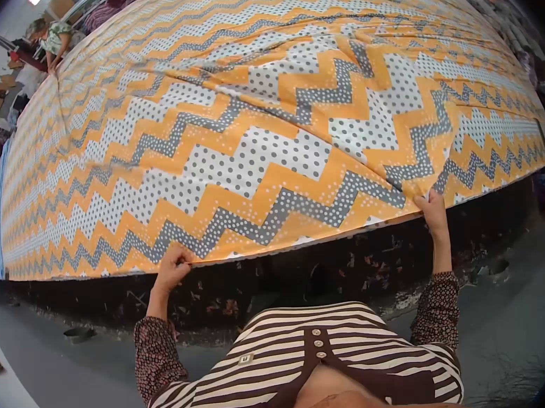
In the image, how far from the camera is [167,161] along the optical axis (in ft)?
1.672

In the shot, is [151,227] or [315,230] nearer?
[315,230]

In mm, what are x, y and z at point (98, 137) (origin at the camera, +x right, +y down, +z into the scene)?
(-663, -267, 592)

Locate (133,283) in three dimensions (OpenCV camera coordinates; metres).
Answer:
(-1.023, 0.582, 1.259)

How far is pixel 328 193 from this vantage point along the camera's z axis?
45.7 cm

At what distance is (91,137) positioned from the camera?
1.980 ft

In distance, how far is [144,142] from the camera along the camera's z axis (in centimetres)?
52.7

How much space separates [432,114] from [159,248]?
0.832 metres

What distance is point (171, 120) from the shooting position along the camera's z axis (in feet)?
1.687

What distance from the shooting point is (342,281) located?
1.185 m

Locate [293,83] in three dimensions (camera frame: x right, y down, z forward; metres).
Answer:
(0.058, -0.313, 0.491)

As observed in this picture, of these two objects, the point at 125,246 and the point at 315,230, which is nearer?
the point at 315,230

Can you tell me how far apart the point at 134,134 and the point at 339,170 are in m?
0.593

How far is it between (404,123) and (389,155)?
0.361 feet

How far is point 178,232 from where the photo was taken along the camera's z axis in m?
0.504

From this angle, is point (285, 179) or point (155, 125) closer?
point (285, 179)

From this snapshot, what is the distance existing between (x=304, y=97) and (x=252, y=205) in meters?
0.304

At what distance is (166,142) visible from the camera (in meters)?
0.511

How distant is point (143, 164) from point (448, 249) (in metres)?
0.793

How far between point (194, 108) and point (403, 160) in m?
0.574

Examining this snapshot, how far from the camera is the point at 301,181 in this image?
0.465 meters
